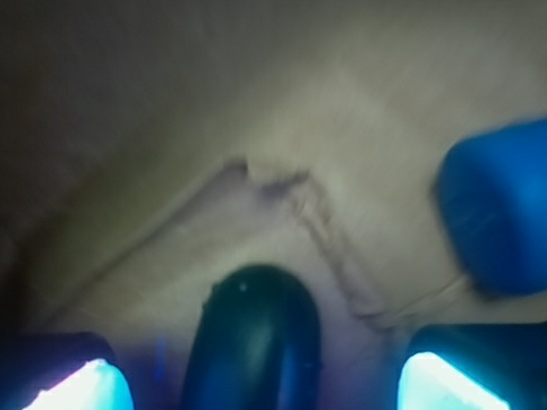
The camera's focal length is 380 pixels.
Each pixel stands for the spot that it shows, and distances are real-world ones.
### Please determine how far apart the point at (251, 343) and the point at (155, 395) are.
About 3.2 centimeters apart.

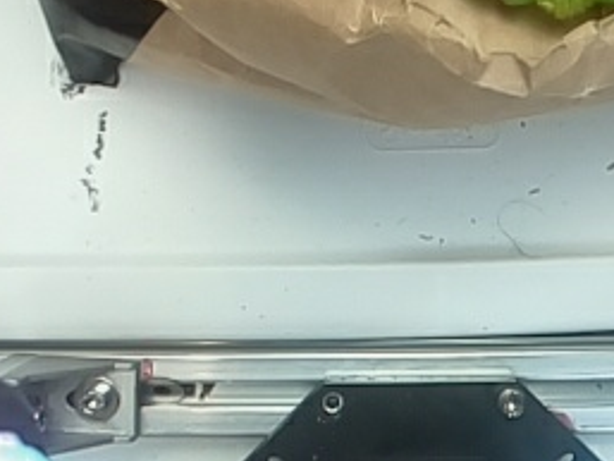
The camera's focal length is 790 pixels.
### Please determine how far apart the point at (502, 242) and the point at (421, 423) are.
About 7.0 centimeters apart.

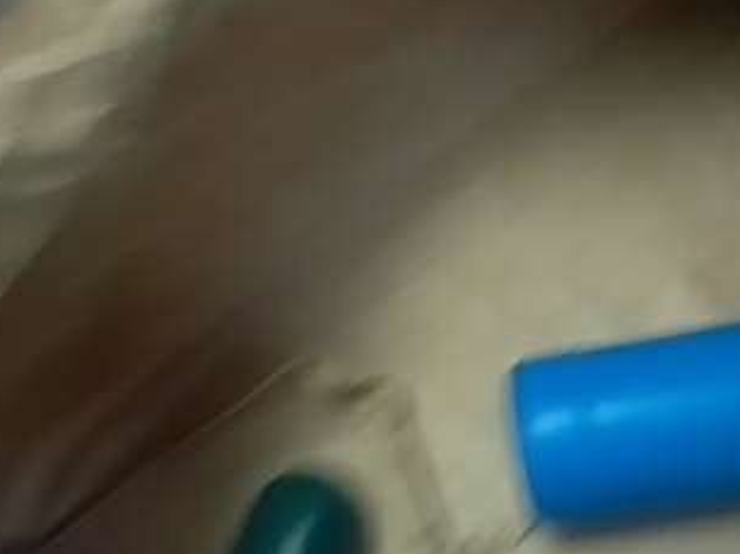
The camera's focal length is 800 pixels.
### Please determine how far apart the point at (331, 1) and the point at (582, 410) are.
About 9.3 centimeters apart.

